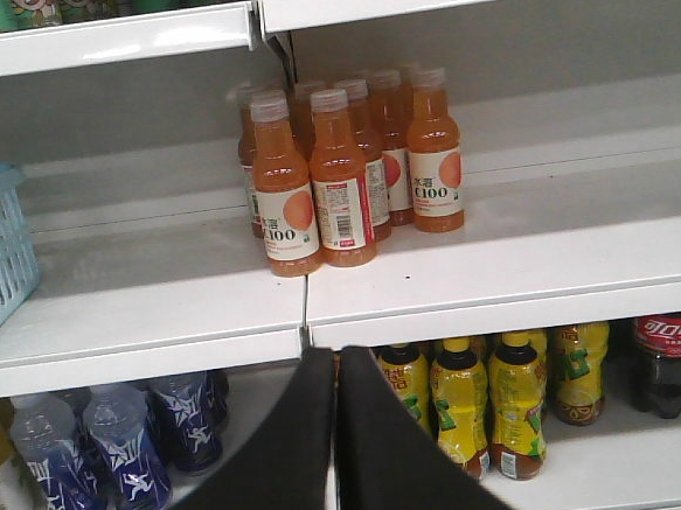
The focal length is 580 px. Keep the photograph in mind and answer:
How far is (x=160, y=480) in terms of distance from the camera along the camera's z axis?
75.2cm

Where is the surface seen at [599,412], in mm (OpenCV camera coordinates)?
(354, 216, 804)

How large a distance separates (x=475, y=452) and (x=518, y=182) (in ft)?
1.27

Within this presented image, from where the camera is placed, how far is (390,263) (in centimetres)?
66.9

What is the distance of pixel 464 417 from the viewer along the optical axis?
2.298 ft

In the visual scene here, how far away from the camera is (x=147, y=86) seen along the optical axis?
0.81 m

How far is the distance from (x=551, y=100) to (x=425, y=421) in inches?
19.03

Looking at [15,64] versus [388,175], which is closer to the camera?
[15,64]

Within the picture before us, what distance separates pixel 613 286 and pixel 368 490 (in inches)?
22.03

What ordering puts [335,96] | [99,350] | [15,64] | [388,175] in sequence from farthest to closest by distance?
[388,175], [335,96], [99,350], [15,64]

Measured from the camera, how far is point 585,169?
0.86 meters

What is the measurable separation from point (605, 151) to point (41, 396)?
82.6 centimetres

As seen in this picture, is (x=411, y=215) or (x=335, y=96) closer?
(x=335, y=96)

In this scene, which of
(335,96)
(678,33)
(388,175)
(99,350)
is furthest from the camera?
(678,33)

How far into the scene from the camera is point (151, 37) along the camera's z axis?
0.45 m

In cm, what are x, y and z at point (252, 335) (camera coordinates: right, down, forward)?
(-8.6, 8.0, 57.1)

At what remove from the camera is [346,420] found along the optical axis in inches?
3.70

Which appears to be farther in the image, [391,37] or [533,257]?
[391,37]

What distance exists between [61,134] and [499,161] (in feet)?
2.10

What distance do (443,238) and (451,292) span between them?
13.7 cm

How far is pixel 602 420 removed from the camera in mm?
809

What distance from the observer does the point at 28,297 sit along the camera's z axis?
705mm

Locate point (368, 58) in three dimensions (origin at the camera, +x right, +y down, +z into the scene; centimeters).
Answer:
(3.9, -27.7, 81.3)
